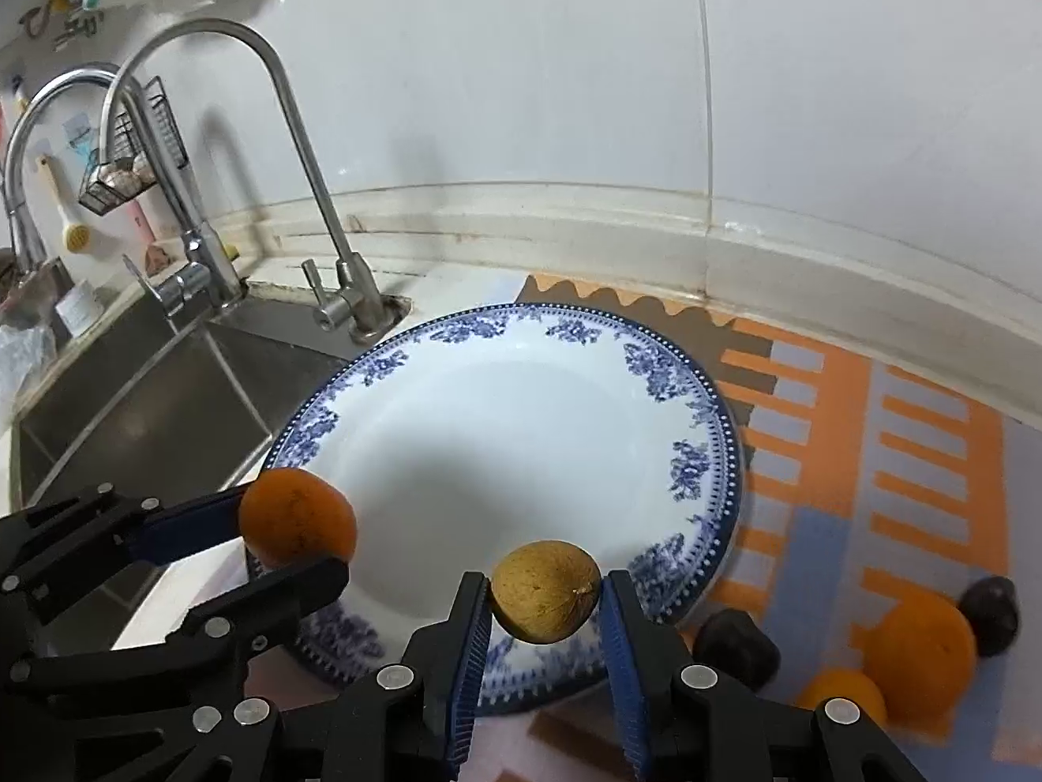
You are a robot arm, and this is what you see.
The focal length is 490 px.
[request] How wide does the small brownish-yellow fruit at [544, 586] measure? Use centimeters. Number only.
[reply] 2.5
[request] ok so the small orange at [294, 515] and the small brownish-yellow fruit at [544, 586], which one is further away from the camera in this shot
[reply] small orange
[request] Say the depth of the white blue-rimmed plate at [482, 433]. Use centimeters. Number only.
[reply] 22.2
